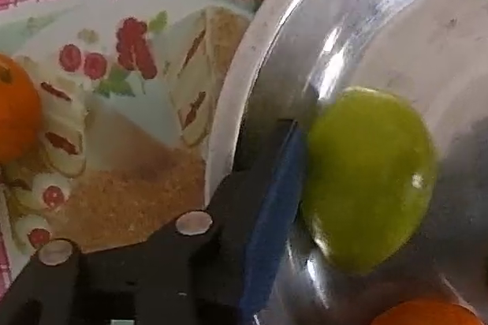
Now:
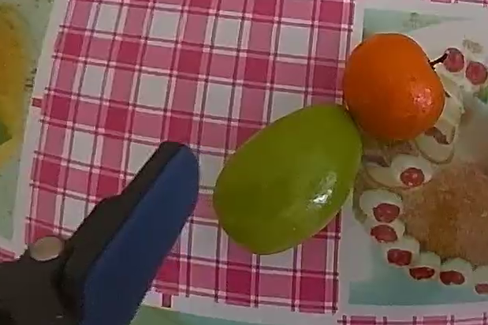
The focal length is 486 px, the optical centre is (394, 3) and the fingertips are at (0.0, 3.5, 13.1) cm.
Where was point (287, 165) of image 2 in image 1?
out of view
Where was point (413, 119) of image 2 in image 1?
out of view
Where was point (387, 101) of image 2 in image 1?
out of view
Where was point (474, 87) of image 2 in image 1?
[94, 83]
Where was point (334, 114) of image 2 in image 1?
out of view
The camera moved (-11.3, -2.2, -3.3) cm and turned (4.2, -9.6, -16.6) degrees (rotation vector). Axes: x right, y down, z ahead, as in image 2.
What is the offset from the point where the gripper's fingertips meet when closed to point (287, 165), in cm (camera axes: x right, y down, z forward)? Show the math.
Same point in image 1: out of view, so can't triangulate
Depth ~ 13.4 cm
Right of the camera ~ -3.1 cm
Down from the camera ~ 4.7 cm
From the fingertips = (right, down, depth) - fingertips = (-3.1, 4.7, 13.4) - (0.0, 3.5, 13.1) = (-3.1, 1.2, 0.3) cm
Between the fingers? maybe
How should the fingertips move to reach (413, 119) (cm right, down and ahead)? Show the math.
Same point in image 1: out of view, so can't triangulate
Depth ~ 15.0 cm
Right of the camera = (x - centre x) * depth / focal length = (413 - 394) * 15.0 / 486 = 0.6 cm
Down from the camera = (y - centre y) * depth / focal length = (119 - 3) * 15.0 / 486 = 3.6 cm
From the fingertips = (right, down, depth) - fingertips = (0.6, 3.6, 15.0) - (0.0, 3.5, 13.1) = (0.6, 0.1, 1.9) cm
Between the fingers? no
